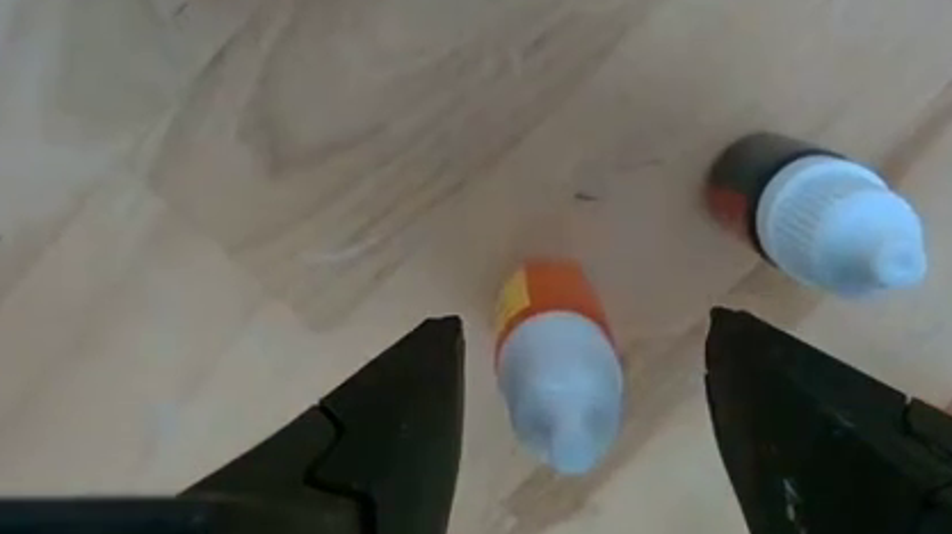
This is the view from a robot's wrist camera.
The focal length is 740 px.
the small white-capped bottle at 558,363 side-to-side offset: 4 mm to the left
